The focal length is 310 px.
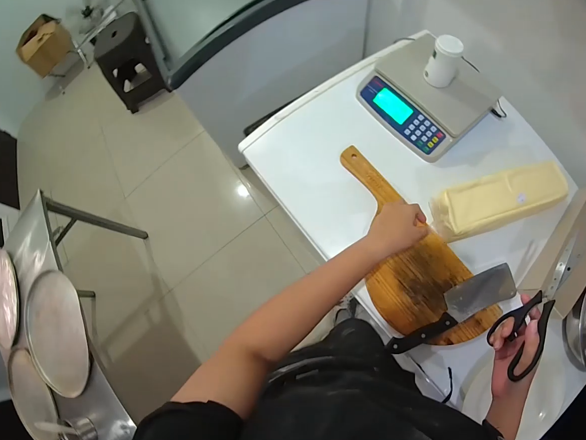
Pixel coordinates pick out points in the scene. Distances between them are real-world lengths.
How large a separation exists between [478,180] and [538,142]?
0.264m

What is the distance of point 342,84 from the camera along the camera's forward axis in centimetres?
59.6

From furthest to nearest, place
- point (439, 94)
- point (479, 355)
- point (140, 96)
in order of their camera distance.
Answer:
point (140, 96) → point (439, 94) → point (479, 355)

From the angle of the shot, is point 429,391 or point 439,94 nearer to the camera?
point 429,391

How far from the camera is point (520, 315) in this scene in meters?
0.288

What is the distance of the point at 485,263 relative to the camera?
479mm

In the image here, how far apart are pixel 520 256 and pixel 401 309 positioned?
269 mm

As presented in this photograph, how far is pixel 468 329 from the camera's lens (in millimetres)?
444

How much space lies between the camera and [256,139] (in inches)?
23.96

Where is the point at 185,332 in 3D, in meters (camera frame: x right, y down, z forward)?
(-0.531, 0.516, 1.338)

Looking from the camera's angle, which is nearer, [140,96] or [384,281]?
[384,281]

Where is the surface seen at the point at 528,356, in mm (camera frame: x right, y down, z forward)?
(258, 152, 245)

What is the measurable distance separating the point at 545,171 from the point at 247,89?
793 mm

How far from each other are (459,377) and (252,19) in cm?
96.5

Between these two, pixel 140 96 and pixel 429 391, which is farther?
pixel 140 96

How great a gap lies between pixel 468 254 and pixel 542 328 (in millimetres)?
269

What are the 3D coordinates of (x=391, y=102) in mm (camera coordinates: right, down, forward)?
(181, -230, 541)

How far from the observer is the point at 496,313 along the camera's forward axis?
442 mm

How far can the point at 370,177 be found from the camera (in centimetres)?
53.5

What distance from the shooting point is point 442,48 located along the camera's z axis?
1.360 ft

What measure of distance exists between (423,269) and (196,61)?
2.575 ft

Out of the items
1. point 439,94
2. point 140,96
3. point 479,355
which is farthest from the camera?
point 140,96

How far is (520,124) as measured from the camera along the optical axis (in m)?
0.523
